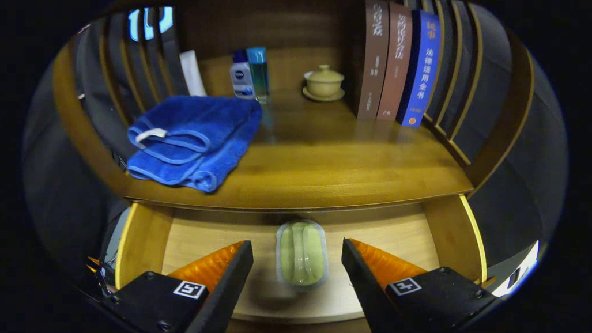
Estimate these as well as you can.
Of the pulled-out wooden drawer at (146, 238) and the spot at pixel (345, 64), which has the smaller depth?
pulled-out wooden drawer at (146, 238)
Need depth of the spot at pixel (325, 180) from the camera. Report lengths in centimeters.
21.4
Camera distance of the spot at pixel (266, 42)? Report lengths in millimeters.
330
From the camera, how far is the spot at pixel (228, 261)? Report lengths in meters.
0.104
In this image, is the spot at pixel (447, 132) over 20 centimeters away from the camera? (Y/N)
Y
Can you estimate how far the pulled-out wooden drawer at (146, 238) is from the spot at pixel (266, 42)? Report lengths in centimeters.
49.7
